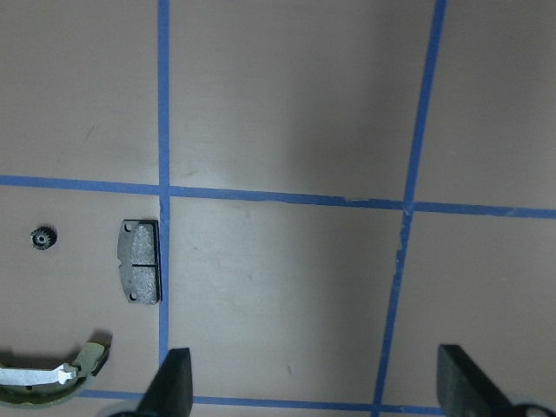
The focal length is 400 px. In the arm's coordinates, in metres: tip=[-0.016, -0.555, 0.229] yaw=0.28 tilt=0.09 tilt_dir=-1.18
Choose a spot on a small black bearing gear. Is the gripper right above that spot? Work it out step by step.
Small black bearing gear: at (43, 238)
Where the gripper would land: (291, 217)
Offset right in the picture ≈ -0.246 m
Offset up in the picture ≈ -0.013 m
Picture right, in the arm's axes = (cos(yaw), sin(yaw)) = (cos(0.28), sin(0.28)) = (0.961, 0.276)
Picture up, in the arm's axes = (-sin(yaw), cos(yaw)) = (-0.276, 0.961)
Move = offset right × picture right + offset up × picture up = -0.246 × (0.961, 0.276) + (-0.013) × (-0.276, 0.961) = (-0.233, -0.080) m
New position = tip + move = (-0.016, -0.555) + (-0.233, -0.080) = (-0.249, -0.635) m
Length of the move = √((-0.233)² + (-0.080)²) = 0.246 m
Lined up (within 0.02 m)? 0.246 ≥ 0.02, so no
